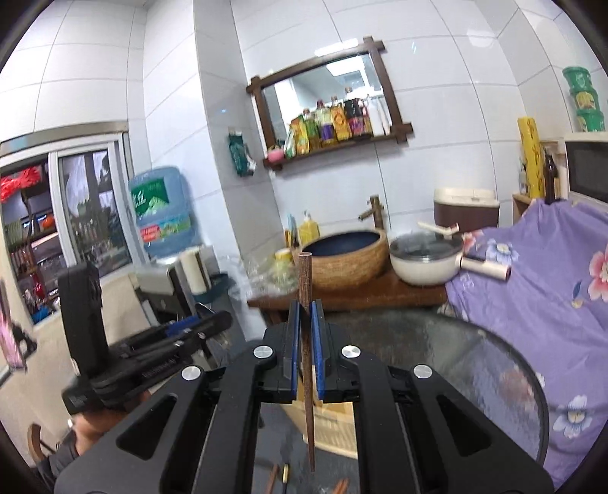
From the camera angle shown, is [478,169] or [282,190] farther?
[282,190]

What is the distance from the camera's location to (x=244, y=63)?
42.31 inches

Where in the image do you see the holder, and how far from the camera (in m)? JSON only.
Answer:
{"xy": [334, 426], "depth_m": 0.237}

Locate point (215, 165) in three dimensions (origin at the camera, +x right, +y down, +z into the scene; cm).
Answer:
(-37.2, -33.6, 89.7)

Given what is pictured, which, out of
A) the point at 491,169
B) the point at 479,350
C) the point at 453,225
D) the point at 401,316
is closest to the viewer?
the point at 479,350

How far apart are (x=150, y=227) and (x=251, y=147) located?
65.2cm

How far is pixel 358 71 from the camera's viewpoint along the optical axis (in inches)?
35.59

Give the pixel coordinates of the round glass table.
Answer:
(475, 365)

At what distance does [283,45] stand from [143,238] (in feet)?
4.126

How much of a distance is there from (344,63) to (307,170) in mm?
621

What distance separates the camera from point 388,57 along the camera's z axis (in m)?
0.815

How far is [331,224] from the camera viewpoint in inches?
48.18

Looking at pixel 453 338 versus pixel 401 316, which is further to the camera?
pixel 401 316

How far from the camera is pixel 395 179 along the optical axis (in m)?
1.029

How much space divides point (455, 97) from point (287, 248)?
1185 millimetres

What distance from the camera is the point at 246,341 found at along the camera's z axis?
1113mm

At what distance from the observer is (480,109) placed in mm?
730

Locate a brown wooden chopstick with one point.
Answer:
[306, 289]

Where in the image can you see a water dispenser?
[163,213]

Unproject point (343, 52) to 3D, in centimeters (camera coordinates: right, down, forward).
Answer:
(19.4, -94.9, 85.0)

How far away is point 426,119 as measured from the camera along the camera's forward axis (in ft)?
2.855
